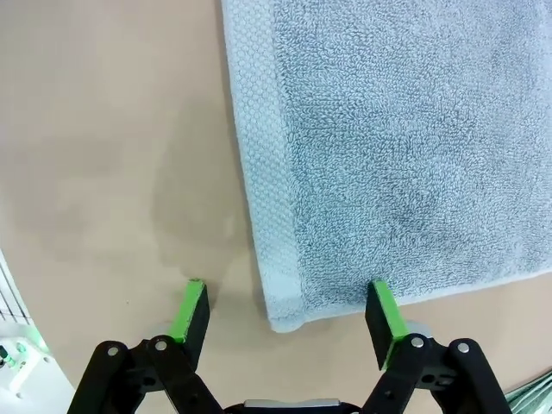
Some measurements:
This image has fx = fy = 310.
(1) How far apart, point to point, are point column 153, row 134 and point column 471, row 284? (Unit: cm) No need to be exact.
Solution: around 18 cm
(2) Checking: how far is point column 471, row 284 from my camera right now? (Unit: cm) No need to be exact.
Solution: around 16 cm
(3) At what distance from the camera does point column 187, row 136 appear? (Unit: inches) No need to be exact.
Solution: around 5 in
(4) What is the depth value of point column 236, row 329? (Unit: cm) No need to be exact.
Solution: around 16 cm
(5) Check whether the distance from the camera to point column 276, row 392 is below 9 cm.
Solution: no
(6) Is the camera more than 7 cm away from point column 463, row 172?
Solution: yes
